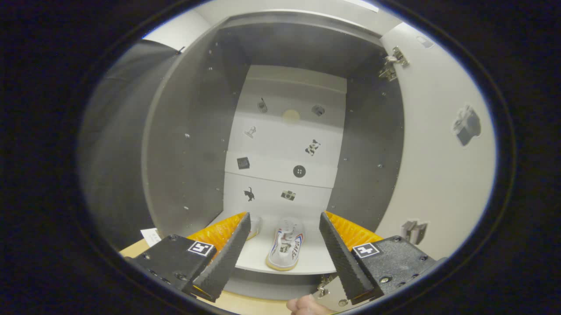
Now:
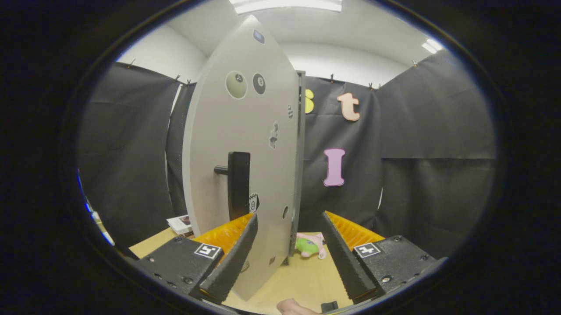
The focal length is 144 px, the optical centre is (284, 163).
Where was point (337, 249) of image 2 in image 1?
on the gripper
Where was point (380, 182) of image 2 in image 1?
hidden
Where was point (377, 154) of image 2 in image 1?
hidden
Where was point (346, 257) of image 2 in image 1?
on the gripper
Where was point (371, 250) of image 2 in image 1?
on the gripper
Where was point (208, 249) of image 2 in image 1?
on the gripper
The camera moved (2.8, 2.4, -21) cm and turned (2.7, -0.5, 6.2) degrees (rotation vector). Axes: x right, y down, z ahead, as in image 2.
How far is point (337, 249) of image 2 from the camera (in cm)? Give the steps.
In image 1: it moves with the camera, so can't triangulate
Depth by eye: about 9.6 cm
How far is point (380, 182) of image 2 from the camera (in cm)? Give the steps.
In image 1: hidden, so can't triangulate
Depth by eye: about 90.6 cm
